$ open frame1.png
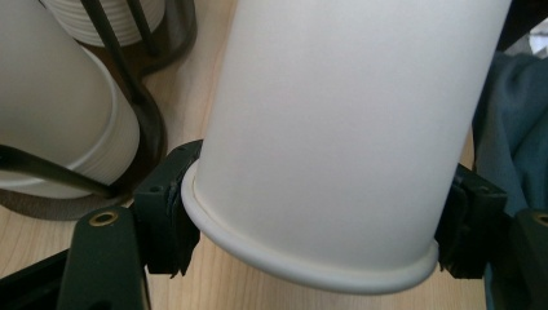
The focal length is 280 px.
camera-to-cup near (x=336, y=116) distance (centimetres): 5.2
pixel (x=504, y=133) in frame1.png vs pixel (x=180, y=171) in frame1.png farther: pixel (x=504, y=133) in frame1.png
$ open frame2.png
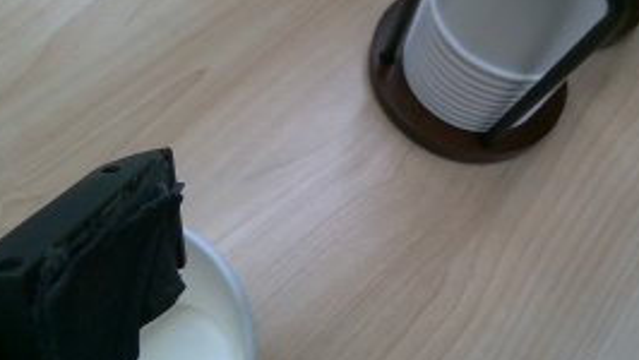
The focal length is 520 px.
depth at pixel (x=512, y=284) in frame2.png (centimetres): 23.4
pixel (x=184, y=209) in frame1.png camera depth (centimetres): 7.5
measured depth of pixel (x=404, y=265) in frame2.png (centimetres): 23.5
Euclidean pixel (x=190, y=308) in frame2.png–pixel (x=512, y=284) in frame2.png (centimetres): 14.2
